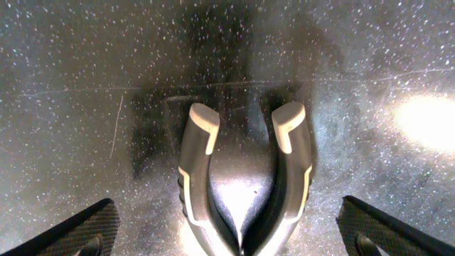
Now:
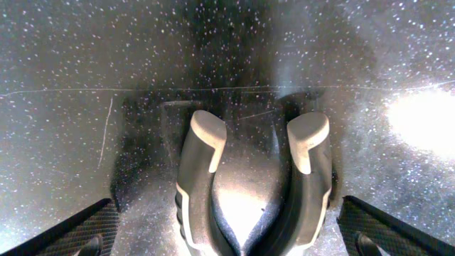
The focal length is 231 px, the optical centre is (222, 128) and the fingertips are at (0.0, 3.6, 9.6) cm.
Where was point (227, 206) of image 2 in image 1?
[224, 190]
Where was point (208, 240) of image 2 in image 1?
[208, 217]
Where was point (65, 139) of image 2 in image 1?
[82, 133]
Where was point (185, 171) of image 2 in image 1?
[186, 155]
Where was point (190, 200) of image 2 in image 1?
[191, 180]
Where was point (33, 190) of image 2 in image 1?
[54, 179]
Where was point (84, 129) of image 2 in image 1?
[98, 123]
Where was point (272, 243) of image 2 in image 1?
[264, 222]
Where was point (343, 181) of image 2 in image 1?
[324, 164]
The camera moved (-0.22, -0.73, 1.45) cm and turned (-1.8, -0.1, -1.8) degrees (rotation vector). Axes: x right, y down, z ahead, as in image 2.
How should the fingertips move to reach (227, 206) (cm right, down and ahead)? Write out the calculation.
In image 1: (224, 190)
Lens distortion: small
With the camera's turn undone = (224, 190) rotated by (1.8, 0.1, 1.8) degrees = (223, 182)
Parallax in y = 182 - 206 = -24 px
Pixels from centre = 182 - 128 = 54 px
Depth = (focal length · move down - pixels from centre · move ahead) / parallax = (231 · (-0.73) - 54 · 1.45) / (-24) = (-168.63 - 78.3) / (-24) = -246.93 / (-24) = 10.3 cm
Right of the camera = (x - centre x) · depth / focal length = (227 - 222) · 10.3 / 231 = 0.2 cm
Down from the camera = (y - centre y) · depth / focal length = (206 - 128) · 10.3 / 231 = 3.5 cm
Offset = (right, down, depth) - fingertips = (0.2, 3.5, 10.3) - (0.0, 3.6, 9.6) = (0.2, -0.1, 0.7) cm
Between the fingers? maybe
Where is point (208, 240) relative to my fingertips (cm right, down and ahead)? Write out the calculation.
In image 1: (208, 217)
Lens distortion: small
With the camera's turn undone = (208, 217) rotated by (1.8, 0.1, 1.8) degrees = (206, 208)
Parallax in y = 208 - 240 = -32 px
Pixels from centre = 208 - 128 = 80 px
Depth = (focal length · move down - pixels from centre · move ahead) / parallax = (231 · (-0.73) - 80 · 1.45) / (-32) = (-168.63 - 116) / (-32) = -284.63 / (-32) = 8.9 cm
Right of the camera = (x - centre x) · depth / focal length = (208 - 222) · 8.9 / 231 = -0.5 cm
Down from the camera = (y - centre y) · depth / focal length = (240 - 128) · 8.9 / 231 = 4.3 cm
Offset = (right, down, depth) - fingertips = (-0.5, 4.3, 8.9) - (0.0, 3.6, 9.6) = (-0.5, 0.7, -0.7) cm
Between the fingers? yes
